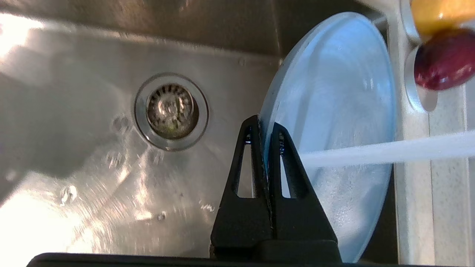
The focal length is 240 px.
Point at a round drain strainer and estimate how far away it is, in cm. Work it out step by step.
Location: (170, 102)
Edges: (171, 73), (171, 150)
Span in pixels = 150 - 73 = 77 px
True span: about 11.4 cm
Depth = focal length * true span / span in pixels = 240 * 11.4 / 77 = 35.5 cm
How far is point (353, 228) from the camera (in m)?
0.201
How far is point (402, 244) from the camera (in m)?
0.345
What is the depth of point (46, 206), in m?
0.265
